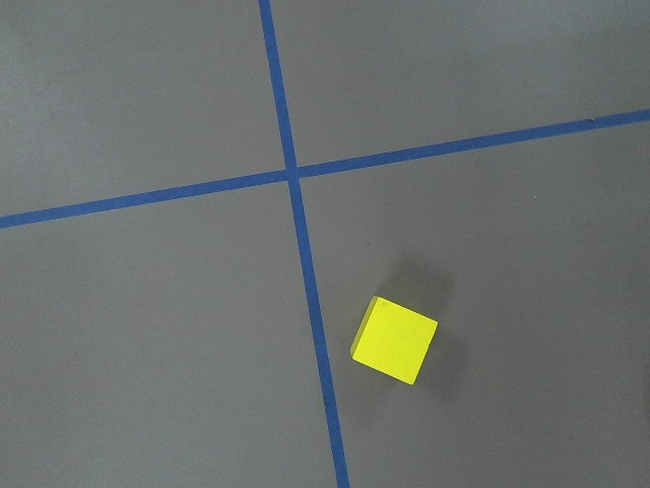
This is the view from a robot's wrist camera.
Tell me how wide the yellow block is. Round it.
5 cm.
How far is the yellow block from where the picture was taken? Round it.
36 cm.
